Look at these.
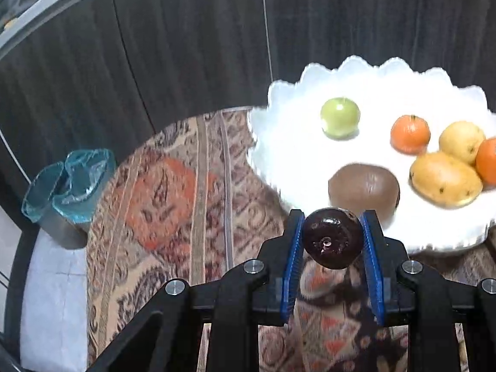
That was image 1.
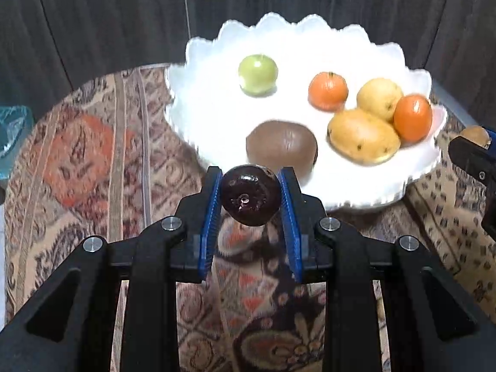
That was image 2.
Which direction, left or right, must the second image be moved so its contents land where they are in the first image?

right

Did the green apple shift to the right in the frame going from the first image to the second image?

no

